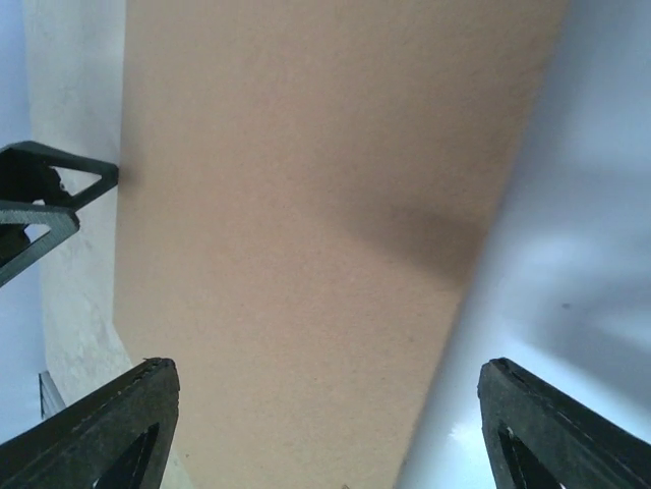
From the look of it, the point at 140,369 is 8.2 cm from the camera.
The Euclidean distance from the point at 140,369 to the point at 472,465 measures 10.7 cm.
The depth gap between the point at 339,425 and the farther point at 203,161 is 5.9 cm.
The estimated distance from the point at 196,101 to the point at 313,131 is 10.1 cm.
